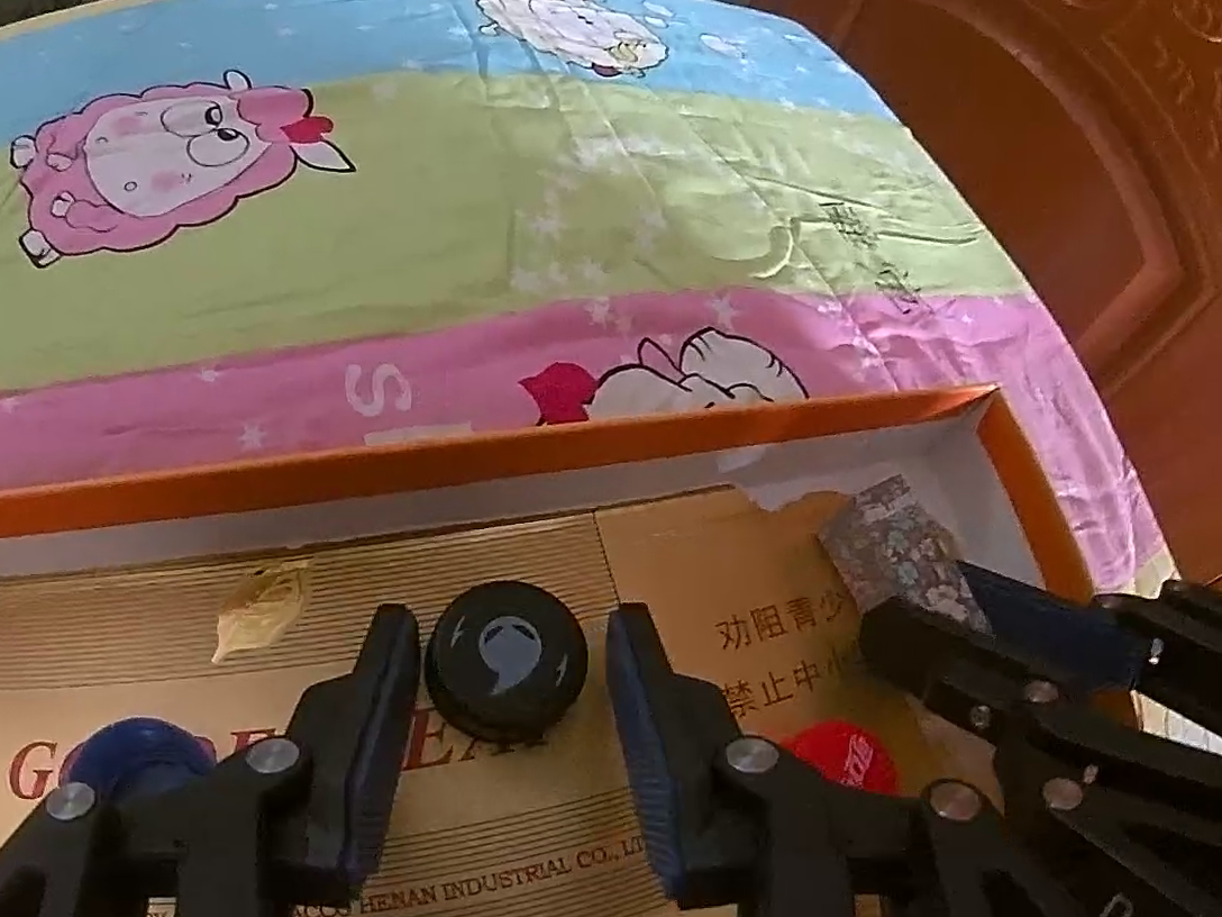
Measured across, the black round lid comes to 2.8 centimeters.
The straight-line distance between the black round lid seen at x=509, y=652 and the orange-rimmed cardboard box seen at x=509, y=910 is 4.8 centimeters.
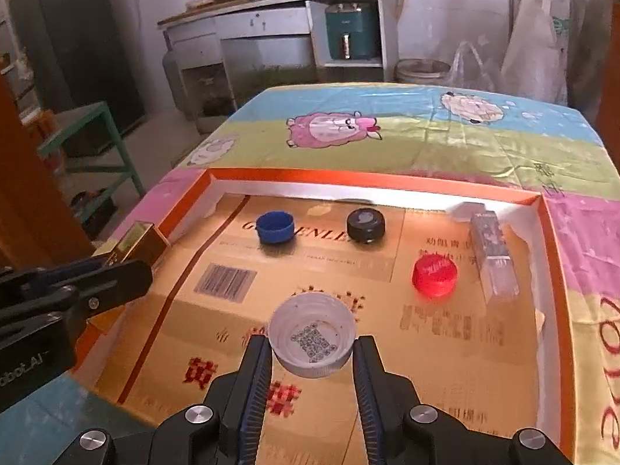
Measured across, the black cap seen at x=365, y=223 comes to 2.9 centimeters.
The straight-line distance between the blue cap seen at x=274, y=225 and the black cap seen at x=365, y=223 is 7.2 centimeters.
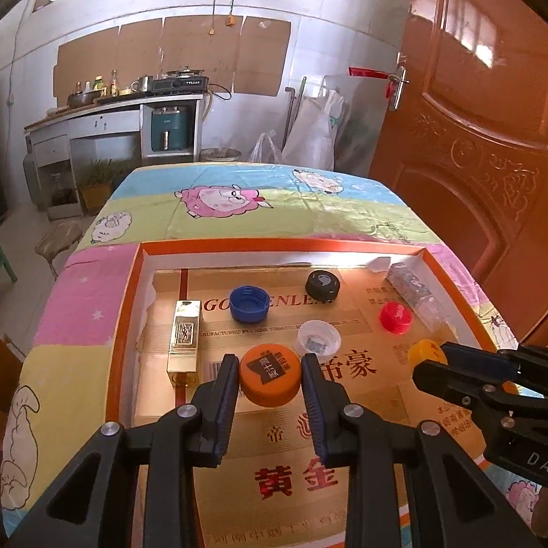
The straight-line distance between the black cap seen at x=321, y=287 and the orange cap seen at x=270, y=369 is 11.6 centimeters.
